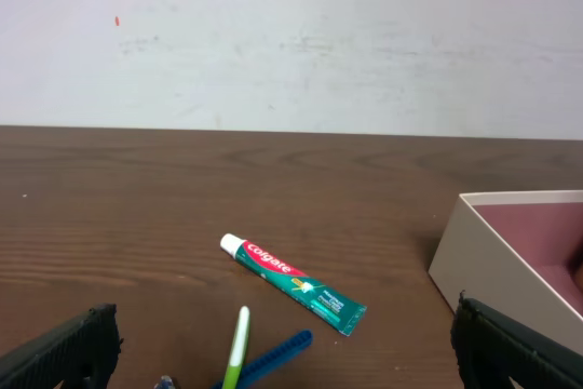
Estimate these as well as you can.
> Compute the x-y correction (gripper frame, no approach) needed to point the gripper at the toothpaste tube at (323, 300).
right by 3.7 centimetres / down by 13.3 centimetres
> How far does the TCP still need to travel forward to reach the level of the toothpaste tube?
15.1 centimetres
